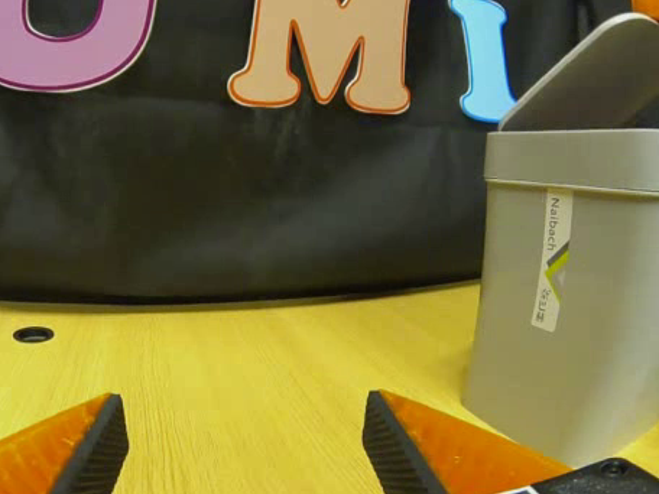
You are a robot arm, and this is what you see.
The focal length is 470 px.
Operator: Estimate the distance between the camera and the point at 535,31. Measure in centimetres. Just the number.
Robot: 83.0
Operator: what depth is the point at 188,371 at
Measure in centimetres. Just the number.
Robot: 45.2
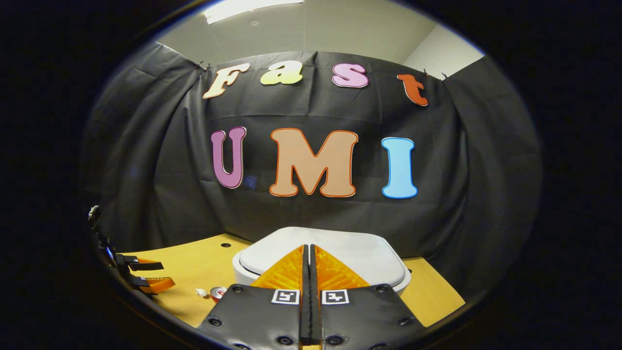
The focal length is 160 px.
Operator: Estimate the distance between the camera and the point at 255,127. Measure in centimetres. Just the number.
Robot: 60.0
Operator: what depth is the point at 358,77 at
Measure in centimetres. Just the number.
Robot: 60.5
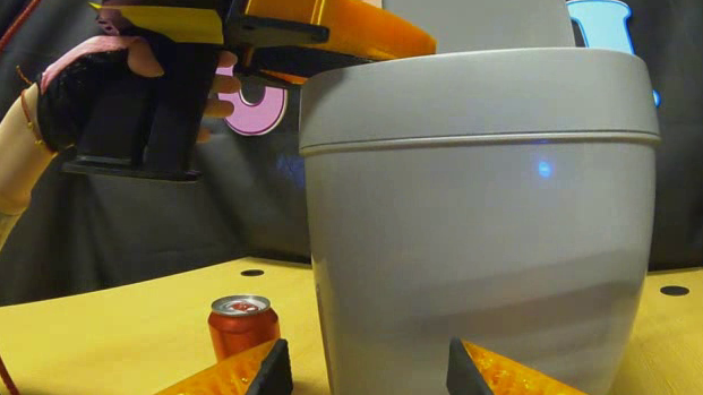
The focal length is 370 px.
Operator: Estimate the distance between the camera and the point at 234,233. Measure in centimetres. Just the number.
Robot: 91.7
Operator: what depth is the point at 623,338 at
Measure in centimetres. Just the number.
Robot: 13.7
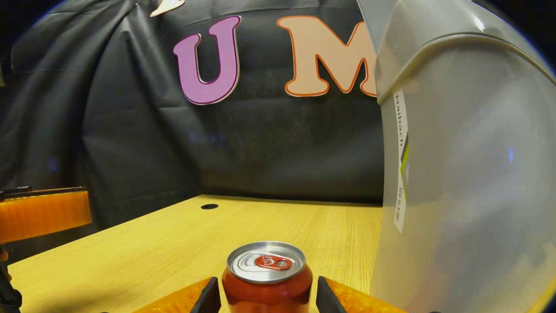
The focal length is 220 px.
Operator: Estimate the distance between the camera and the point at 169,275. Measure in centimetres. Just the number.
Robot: 22.4
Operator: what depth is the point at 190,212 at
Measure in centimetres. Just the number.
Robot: 56.9
